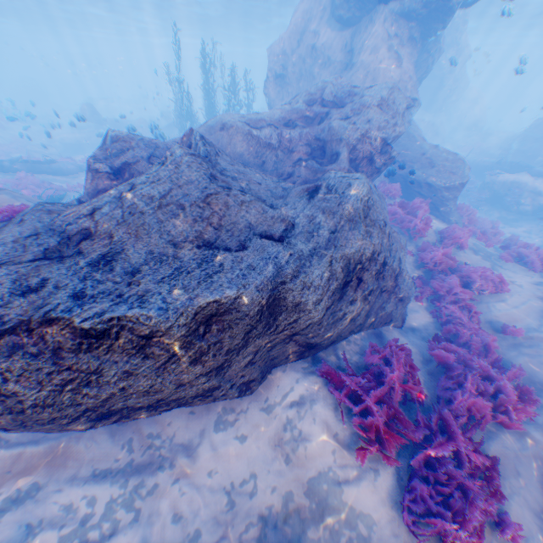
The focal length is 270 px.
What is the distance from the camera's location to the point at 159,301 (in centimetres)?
331

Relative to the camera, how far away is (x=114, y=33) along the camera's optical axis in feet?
155

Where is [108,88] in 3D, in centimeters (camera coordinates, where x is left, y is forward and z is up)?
(3600, 5984, 4030)

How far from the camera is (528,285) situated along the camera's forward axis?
9.12 meters

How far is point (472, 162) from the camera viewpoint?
2273 cm

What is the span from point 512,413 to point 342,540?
3.96 meters

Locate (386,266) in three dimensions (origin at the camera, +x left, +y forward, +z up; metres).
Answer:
(-2.52, 5.95, 0.10)

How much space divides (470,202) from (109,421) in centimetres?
2352

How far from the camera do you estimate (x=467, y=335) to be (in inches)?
282

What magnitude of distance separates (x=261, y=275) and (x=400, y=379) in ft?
11.7

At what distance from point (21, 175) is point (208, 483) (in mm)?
18426

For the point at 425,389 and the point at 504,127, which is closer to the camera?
the point at 425,389

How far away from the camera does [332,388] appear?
15.4 feet

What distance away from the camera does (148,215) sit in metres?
4.43

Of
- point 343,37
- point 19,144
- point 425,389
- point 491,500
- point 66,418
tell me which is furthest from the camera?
point 19,144

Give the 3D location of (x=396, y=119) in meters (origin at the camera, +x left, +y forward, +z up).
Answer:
(-4.39, 9.52, 5.34)

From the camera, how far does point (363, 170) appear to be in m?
9.31

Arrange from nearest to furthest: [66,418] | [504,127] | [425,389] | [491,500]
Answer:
[66,418] → [491,500] → [425,389] → [504,127]

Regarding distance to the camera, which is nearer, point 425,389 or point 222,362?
point 222,362

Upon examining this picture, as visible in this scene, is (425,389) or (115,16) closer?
(425,389)

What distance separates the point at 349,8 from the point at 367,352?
18145mm

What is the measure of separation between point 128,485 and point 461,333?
792 cm

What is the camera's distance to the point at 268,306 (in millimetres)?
4125
